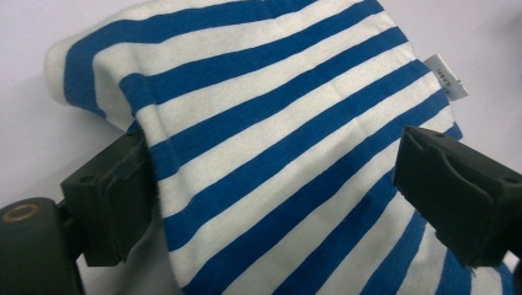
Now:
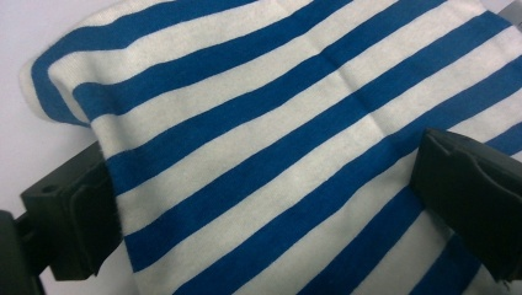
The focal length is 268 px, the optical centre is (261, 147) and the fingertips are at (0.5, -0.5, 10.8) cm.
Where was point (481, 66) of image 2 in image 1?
[419, 94]
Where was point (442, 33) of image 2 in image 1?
[396, 67]
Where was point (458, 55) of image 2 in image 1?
[406, 84]
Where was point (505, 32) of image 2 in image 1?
[428, 75]
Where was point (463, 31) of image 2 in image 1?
[406, 69]
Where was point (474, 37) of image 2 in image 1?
[413, 74]
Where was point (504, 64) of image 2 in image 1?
[429, 95]
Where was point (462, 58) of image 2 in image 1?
[408, 86]
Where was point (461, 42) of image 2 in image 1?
[406, 75]
